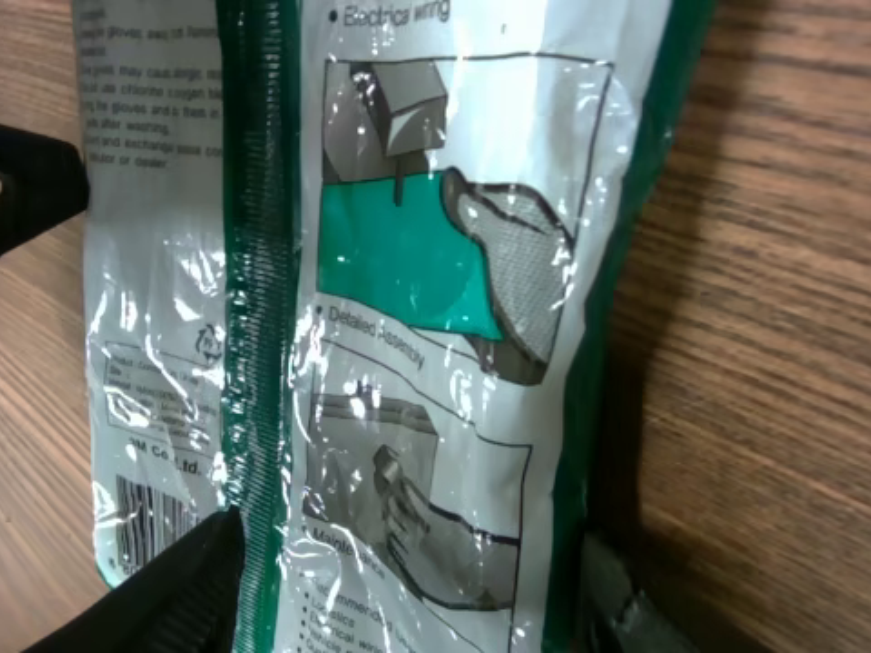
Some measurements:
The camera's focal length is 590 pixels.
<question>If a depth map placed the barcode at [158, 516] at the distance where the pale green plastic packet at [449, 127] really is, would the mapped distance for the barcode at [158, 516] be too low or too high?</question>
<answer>too low</answer>
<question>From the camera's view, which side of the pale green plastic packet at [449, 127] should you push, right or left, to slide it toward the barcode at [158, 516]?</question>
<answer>right</answer>
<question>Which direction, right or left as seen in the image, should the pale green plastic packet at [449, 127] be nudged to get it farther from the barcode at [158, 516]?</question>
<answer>right</answer>
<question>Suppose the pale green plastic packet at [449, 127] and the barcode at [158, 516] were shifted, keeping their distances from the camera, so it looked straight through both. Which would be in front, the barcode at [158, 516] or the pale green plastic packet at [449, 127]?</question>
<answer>the pale green plastic packet</answer>
